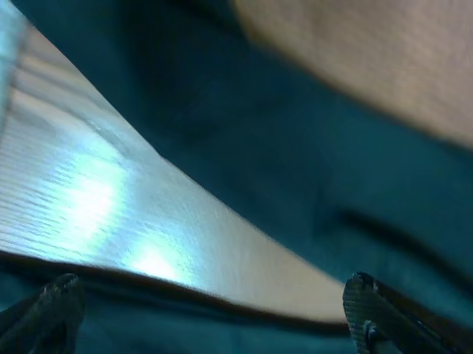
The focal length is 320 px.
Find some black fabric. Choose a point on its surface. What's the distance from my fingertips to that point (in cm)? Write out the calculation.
Where the fingertips would meet: at (212, 290), depth ≈ 9.5 cm
Black fabric: at (395, 206), depth ≈ 22.9 cm
Forward = object depth - fingertip depth = 22.9 - 9.5 = 13.4 cm
Right of the fingertips ≈ 13.1 cm
Down from the fingertips ≈ -1.2 cm
Straight-line distance = sqrt(forward^2 + right^2 + down^2) = sqrt(13.4^2 + 13.1^2 + (-1.2)^2) = 18.8 cm
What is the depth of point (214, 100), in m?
0.18
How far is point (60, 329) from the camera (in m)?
0.08
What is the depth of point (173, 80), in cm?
17.8
